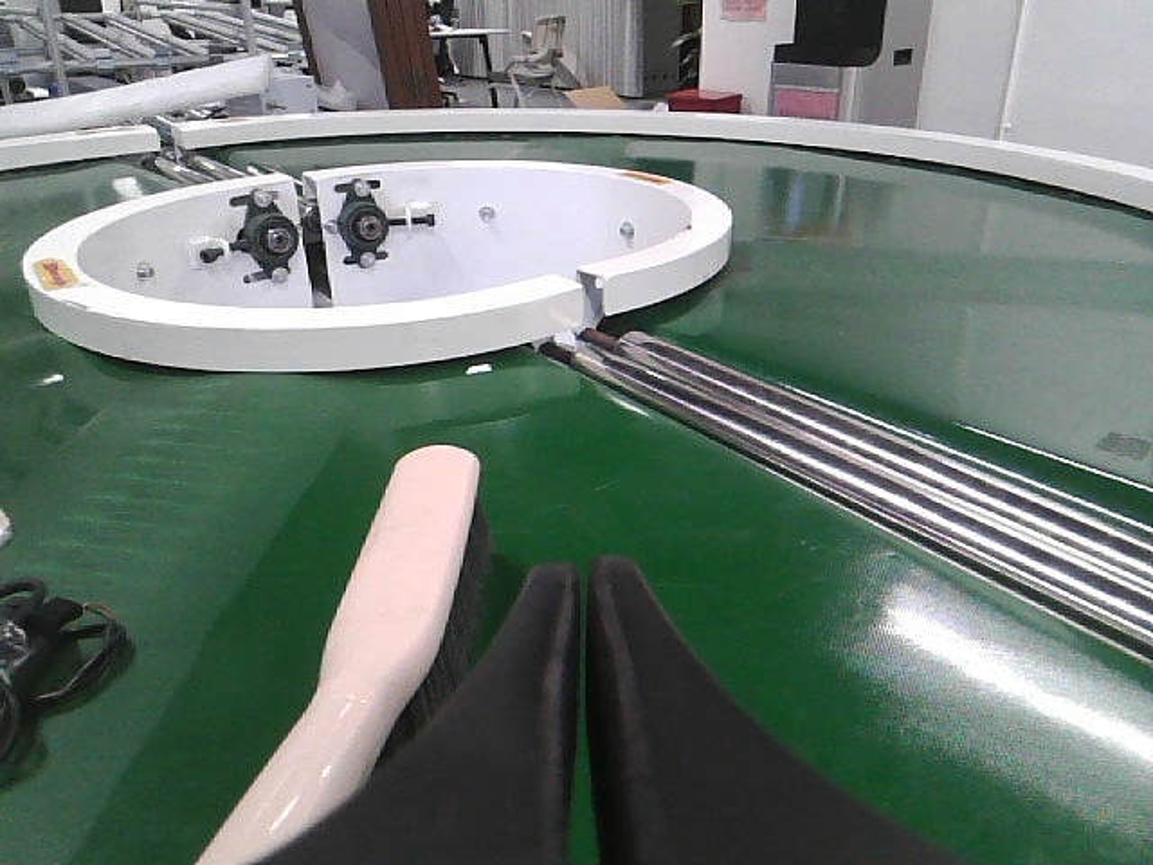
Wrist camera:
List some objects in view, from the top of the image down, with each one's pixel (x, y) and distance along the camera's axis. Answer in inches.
- white curved plastic piece: [247, 76], 71.2 in
- white curved plastic piece: [51, 148], 52.2 in
- white curved plastic piece: [1119, 182], 40.7 in
- black metal clamp: [361, 222], 42.3 in
- black metal clamp: [267, 235], 39.3 in
- white curved plastic piece: [478, 258], 44.5 in
- metal rod: [1054, 572], 15.6 in
- black cable: [15, 611], 13.7 in
- white curved plastic piece: [388, 626], 10.9 in
- black cable: [114, 635], 14.1 in
- black cable: [11, 714], 12.3 in

